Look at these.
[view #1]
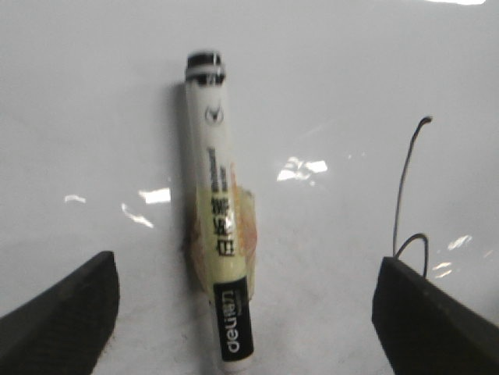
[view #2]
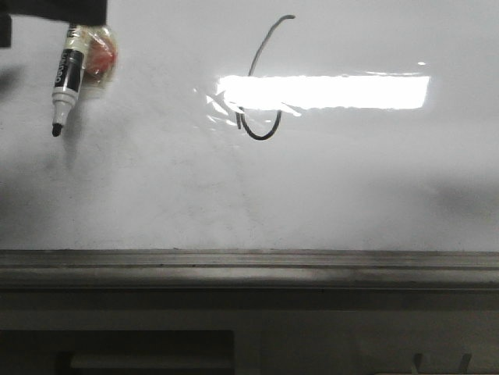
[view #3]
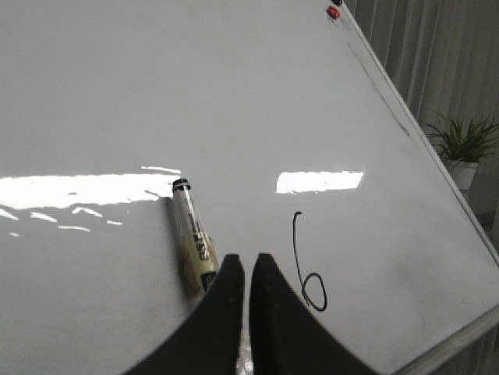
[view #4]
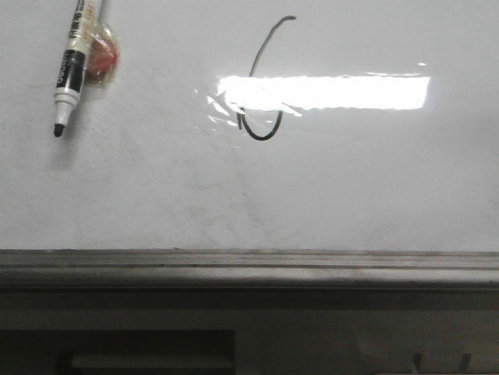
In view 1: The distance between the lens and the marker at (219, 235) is 14 centimetres.
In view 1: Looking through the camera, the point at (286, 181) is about 17 centimetres away.
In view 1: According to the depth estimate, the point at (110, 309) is 10 centimetres from the camera.
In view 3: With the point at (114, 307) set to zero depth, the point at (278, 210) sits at 12 centimetres.
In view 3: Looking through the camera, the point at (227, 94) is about 42 centimetres away.
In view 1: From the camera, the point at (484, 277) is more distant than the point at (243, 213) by 7 centimetres.
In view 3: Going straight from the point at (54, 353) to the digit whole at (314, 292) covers 21 centimetres.
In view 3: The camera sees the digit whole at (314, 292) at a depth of 34 centimetres.
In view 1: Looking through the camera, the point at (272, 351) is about 17 centimetres away.
